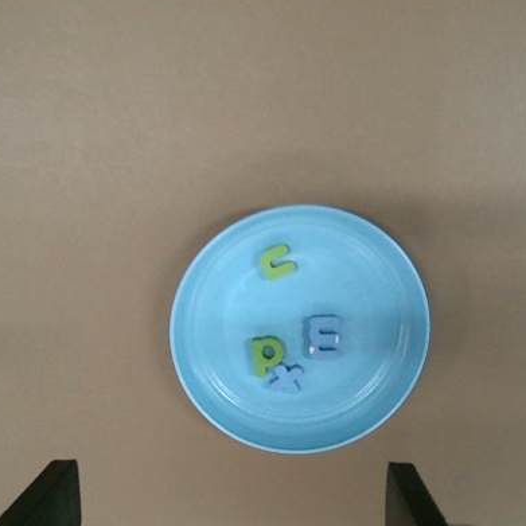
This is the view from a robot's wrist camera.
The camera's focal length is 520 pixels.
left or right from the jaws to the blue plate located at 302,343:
Right
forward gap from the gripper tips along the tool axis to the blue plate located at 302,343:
26.1cm
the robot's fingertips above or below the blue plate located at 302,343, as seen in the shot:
Below
